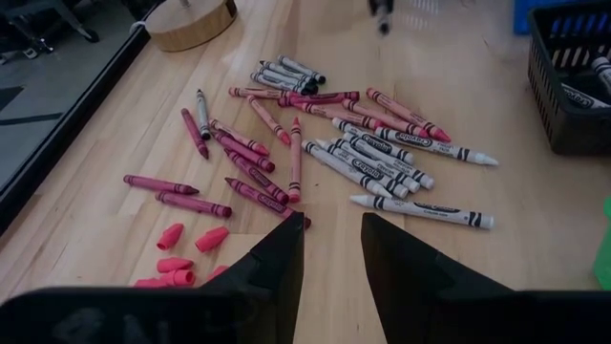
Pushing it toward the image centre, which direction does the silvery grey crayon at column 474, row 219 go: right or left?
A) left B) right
A

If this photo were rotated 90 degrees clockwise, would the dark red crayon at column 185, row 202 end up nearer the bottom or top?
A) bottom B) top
B

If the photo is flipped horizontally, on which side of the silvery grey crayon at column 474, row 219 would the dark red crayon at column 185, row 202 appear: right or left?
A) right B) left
A

